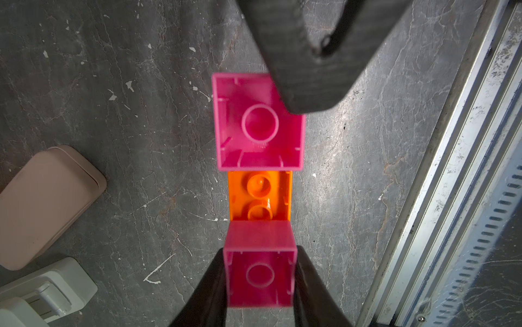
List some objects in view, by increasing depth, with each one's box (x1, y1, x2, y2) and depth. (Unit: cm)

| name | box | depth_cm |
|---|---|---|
| orange toy block | [228, 171, 293, 220] | 9.0 |
| white plastic device | [0, 258, 97, 322] | 23.9 |

